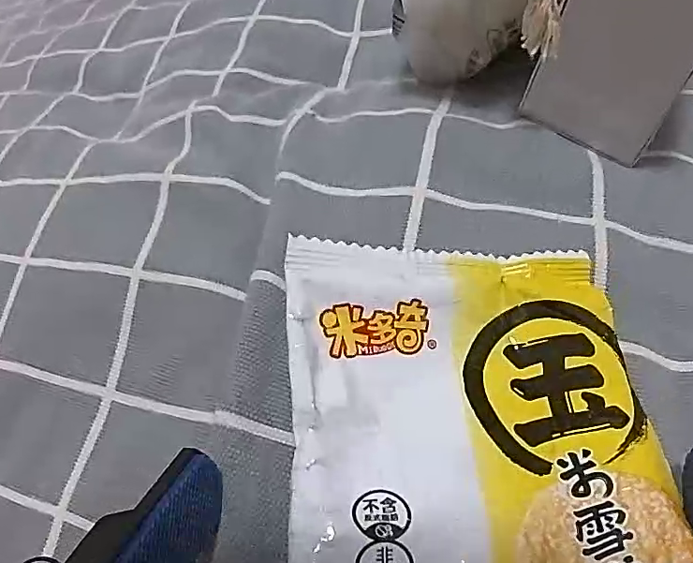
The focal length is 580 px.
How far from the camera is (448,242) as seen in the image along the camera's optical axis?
0.479ft

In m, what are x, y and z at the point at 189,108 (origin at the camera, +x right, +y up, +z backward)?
(-0.063, 0.067, -0.215)

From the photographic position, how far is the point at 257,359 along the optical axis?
0.448 ft

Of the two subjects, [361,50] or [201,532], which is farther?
[361,50]

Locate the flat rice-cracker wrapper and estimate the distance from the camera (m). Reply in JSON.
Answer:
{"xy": [491, 508], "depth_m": 0.099}

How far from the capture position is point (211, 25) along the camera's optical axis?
0.837 ft

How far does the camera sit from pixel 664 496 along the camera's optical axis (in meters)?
0.092

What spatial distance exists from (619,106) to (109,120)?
19.8 cm

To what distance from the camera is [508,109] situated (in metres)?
0.175

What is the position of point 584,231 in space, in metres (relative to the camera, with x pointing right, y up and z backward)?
(0.063, 0.014, -0.143)

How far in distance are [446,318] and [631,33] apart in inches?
3.52

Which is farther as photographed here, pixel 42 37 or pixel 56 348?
pixel 42 37

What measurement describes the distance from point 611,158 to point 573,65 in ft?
0.111

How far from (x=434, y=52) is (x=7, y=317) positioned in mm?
165

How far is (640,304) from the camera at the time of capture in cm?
13.1

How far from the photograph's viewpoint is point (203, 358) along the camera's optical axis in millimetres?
149

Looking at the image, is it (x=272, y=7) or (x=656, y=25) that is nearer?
(x=656, y=25)

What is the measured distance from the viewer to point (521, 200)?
0.497 ft
